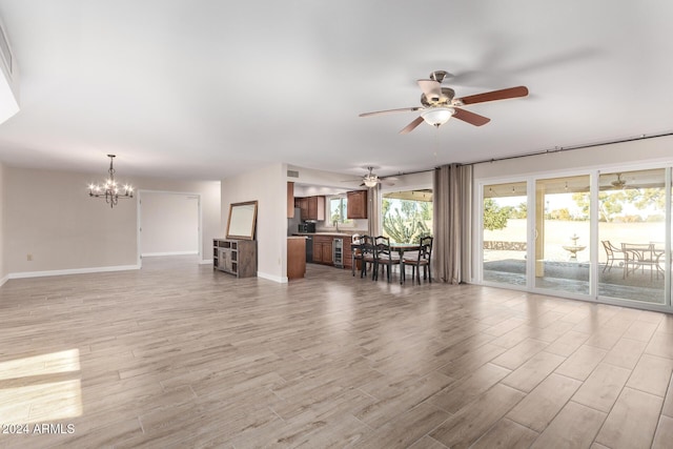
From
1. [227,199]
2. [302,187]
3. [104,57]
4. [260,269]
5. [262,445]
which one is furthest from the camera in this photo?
[302,187]

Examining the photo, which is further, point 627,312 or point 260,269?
point 260,269

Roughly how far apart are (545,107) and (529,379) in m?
2.69

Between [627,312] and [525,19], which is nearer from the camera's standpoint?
[525,19]

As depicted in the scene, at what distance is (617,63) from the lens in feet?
8.17

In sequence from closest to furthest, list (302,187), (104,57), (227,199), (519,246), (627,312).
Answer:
(104,57)
(627,312)
(519,246)
(227,199)
(302,187)

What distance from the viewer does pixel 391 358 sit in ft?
9.41

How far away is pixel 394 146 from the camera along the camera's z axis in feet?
16.9

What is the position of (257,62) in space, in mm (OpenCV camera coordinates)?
(-610, -1243, 2480)

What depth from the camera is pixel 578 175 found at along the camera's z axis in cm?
527

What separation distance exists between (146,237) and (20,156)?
584 centimetres

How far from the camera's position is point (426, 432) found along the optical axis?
1844 millimetres

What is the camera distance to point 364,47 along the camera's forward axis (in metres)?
2.27

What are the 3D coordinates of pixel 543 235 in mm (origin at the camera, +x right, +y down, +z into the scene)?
(3635, 185, 5684)

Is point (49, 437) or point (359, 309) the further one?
point (359, 309)

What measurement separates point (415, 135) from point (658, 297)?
4.18 meters

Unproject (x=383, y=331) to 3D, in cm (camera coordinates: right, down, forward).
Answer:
(52, 118, 356)

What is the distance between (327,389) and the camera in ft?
7.62

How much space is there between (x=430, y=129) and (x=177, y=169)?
575 centimetres

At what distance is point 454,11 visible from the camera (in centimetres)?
188

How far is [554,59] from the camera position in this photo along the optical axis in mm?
2428

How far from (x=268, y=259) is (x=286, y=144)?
2.89 m

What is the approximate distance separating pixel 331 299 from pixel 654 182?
5.01 metres
